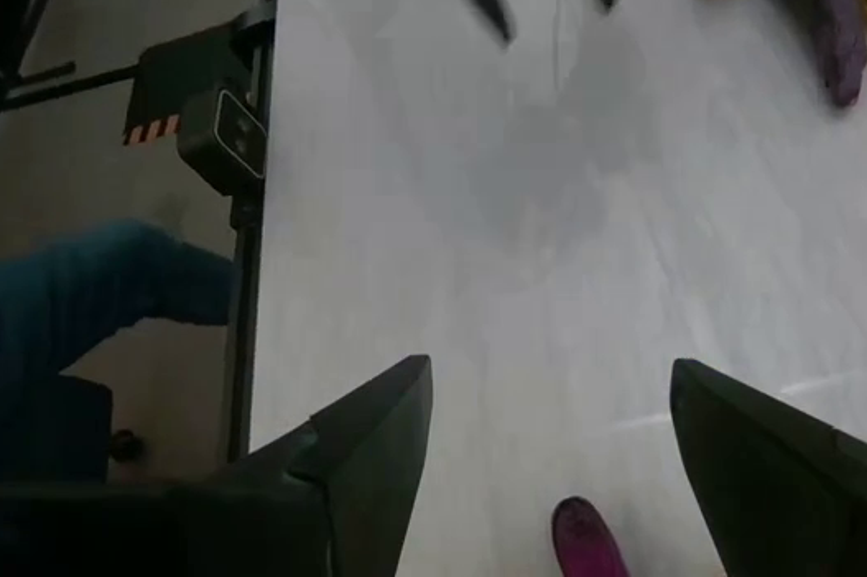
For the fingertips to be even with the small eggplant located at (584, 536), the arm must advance 0.055m.
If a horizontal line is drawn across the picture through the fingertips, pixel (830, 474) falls below it.
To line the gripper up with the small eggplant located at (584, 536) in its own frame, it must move 0.100m down.
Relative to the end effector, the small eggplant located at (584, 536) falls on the right.
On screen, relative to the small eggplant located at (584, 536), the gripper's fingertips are higher.
